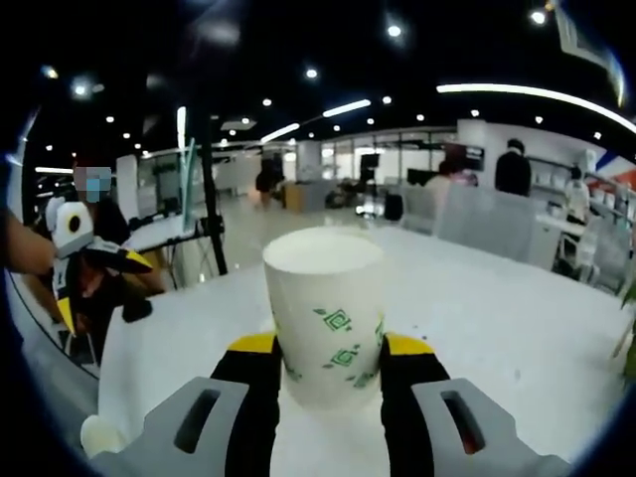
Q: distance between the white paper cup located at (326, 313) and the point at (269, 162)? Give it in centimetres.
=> Approx. 576.7 cm.
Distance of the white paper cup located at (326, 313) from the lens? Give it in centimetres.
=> Approx. 7.3 cm.
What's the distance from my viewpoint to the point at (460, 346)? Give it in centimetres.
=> Approx. 28.5 cm.
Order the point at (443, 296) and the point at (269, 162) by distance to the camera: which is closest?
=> The point at (443, 296).
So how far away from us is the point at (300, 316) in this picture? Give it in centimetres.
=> Approx. 7.6 cm.
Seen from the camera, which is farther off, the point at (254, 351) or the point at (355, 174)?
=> The point at (355, 174).
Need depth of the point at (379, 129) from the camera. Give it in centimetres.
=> Approx. 489.6 cm.
